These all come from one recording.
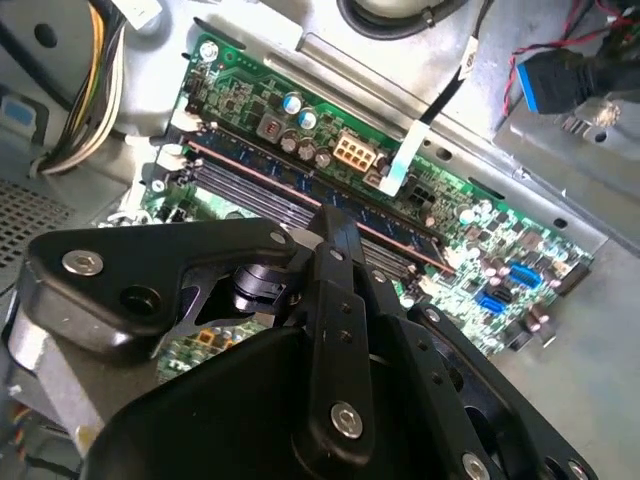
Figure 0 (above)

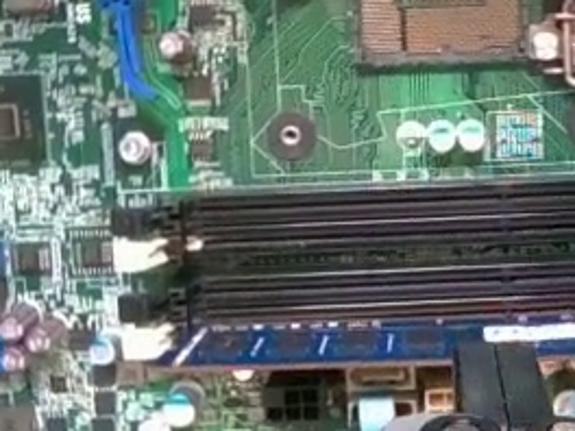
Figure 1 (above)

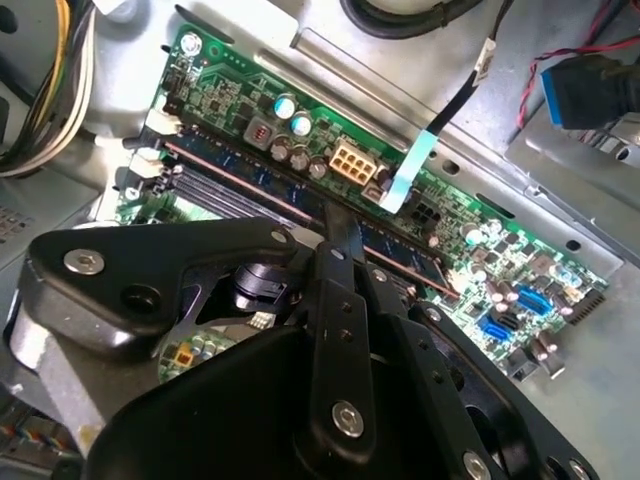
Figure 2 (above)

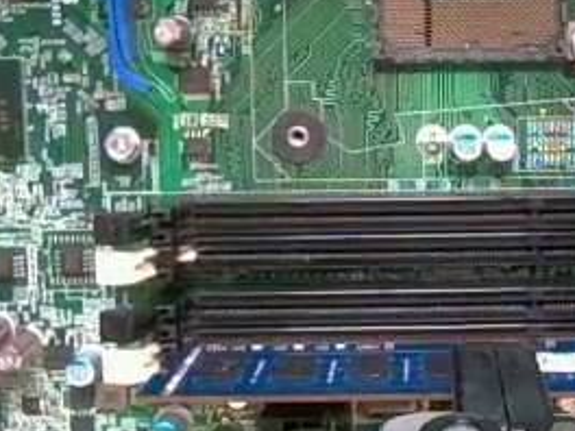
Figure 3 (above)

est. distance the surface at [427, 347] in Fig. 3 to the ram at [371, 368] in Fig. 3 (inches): 0.6
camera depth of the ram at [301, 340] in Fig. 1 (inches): 8.2
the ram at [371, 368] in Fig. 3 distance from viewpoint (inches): 7.2
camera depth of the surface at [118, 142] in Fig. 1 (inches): 8.8
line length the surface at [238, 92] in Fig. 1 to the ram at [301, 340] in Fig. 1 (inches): 2.5
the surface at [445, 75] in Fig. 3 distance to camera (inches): 7.4
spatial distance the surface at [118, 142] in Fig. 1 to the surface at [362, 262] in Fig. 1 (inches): 2.7
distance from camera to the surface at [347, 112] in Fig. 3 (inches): 7.5
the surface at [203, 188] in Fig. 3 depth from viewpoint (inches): 7.8
